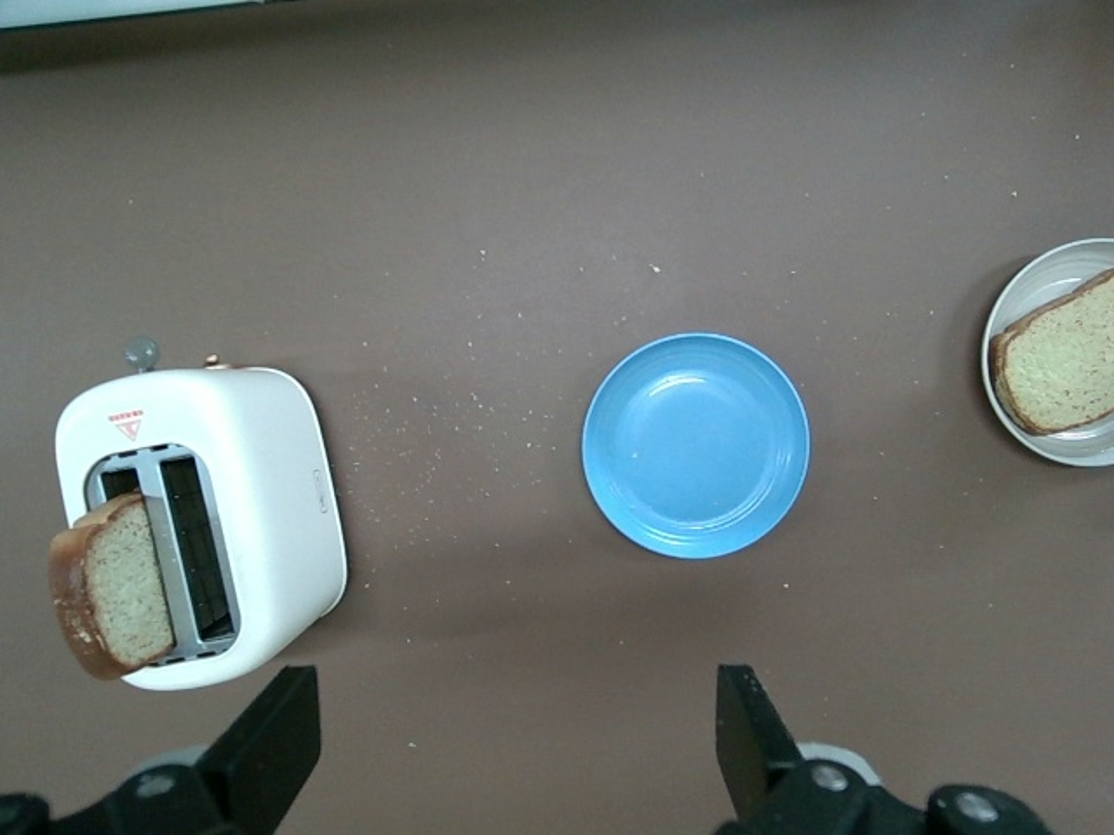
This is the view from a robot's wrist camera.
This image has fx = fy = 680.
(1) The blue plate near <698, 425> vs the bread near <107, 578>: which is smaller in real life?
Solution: bread
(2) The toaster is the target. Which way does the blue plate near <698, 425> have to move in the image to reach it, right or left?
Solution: left
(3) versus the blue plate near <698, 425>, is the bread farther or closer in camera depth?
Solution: closer
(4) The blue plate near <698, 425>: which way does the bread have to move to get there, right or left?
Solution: right
